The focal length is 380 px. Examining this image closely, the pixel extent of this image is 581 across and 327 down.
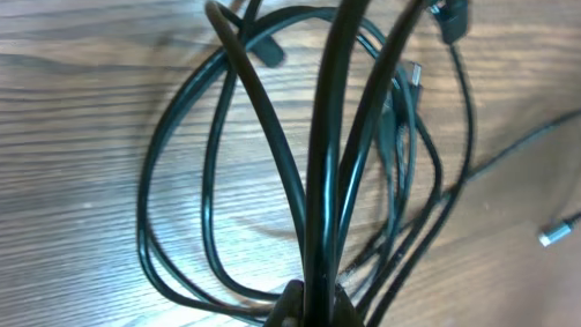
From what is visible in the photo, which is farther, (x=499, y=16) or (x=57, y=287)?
(x=499, y=16)

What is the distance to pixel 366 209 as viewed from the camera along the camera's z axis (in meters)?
0.265

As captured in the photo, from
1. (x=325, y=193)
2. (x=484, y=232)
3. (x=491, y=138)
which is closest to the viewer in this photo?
(x=325, y=193)

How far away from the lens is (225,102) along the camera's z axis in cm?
21.0

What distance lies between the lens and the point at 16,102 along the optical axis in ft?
0.611

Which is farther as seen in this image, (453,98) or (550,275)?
(550,275)

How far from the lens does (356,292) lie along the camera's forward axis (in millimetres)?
288

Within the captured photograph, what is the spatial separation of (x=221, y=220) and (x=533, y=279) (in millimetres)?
318

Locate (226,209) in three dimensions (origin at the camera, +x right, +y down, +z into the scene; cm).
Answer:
(-3.9, 2.8, 23.4)

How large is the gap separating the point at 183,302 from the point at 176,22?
0.169 m

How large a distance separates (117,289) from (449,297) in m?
0.267

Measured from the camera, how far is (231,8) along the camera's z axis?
0.198 m

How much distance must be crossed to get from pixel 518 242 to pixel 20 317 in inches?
14.81

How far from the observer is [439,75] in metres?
0.246

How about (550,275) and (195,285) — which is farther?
(550,275)

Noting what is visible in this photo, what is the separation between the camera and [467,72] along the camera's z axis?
0.252 m

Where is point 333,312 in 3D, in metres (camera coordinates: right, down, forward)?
(0.008, 0.029, 0.073)

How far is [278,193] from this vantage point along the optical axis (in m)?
0.241

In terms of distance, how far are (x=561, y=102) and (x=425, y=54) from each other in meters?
0.143

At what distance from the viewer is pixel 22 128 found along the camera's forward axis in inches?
7.50

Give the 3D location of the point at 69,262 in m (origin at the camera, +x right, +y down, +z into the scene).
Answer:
(-0.123, 0.056, 0.218)

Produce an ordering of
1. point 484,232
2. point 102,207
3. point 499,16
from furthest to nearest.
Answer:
point 484,232, point 499,16, point 102,207

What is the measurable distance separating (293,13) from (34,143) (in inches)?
5.80
